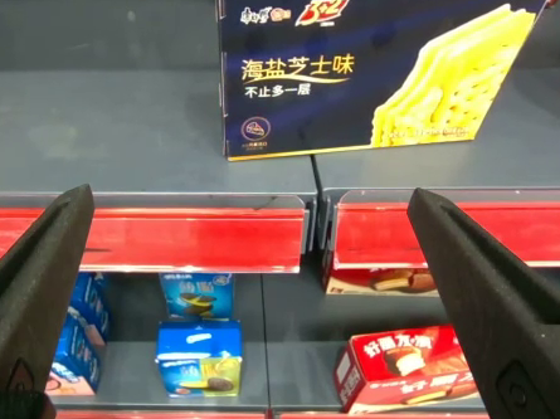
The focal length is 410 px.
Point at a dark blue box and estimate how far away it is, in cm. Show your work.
Position in the image: (376, 62)
Edge pixels: (222, 73), (507, 73)
Apparent span = 507 - 222 = 285 px
True span: about 16.0 cm
Distance from the camera = focal length * true span / apparent span = 410 * 16.0 / 285 = 23.0 cm
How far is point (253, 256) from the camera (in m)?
0.245
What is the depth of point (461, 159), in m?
0.253
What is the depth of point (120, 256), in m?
0.246
